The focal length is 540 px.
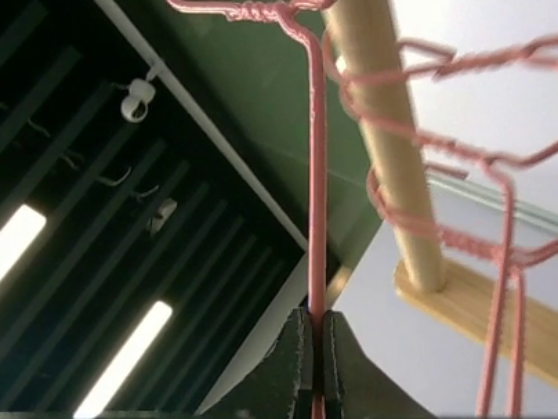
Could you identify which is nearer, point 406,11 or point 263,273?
point 406,11

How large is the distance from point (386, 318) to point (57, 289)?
1660 mm

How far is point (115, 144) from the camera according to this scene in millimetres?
2131

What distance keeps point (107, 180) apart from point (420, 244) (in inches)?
81.04

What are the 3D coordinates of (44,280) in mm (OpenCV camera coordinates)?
(-913, 279, 2178)

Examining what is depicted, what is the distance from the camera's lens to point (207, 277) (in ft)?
9.57

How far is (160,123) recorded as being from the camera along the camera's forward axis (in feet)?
7.50

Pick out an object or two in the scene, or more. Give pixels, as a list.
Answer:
- wire (316,163)

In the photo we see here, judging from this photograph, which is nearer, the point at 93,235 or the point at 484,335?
the point at 484,335

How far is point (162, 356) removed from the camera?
109.71 inches

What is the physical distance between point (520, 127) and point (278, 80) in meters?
1.07

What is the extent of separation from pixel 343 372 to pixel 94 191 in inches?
90.59

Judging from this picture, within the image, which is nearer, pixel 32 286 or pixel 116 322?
pixel 32 286

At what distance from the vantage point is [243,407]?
8.1cm

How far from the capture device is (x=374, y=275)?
43.14 inches

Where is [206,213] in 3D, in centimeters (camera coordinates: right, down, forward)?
(-36.0, 2.5, 277.0)

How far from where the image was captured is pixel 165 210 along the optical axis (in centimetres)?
252.9

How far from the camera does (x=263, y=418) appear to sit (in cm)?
7.6
